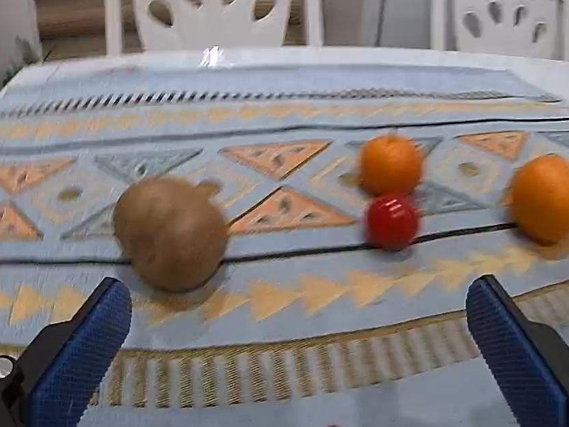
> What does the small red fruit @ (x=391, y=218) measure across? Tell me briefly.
The width of the small red fruit @ (x=391, y=218) is 0.031 m.
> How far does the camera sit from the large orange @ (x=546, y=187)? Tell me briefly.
The estimated depth of the large orange @ (x=546, y=187) from the camera is 0.233 m.
